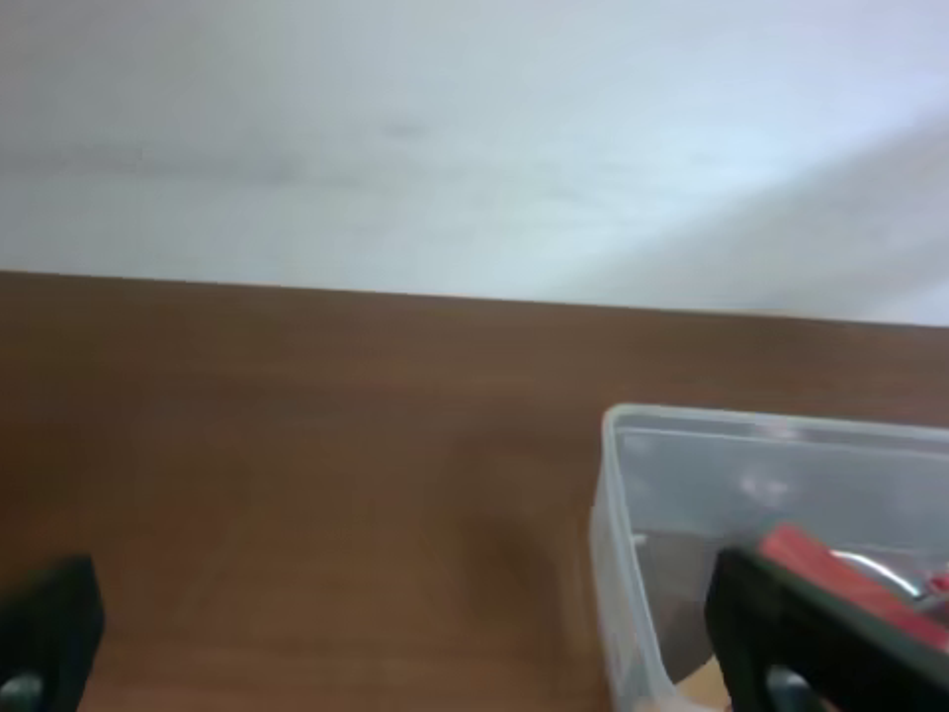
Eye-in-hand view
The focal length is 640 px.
how far from the container seen at x=914, y=497 are the gripper tips right now
Report lengths in inches. Format: JSON
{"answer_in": 17.2}

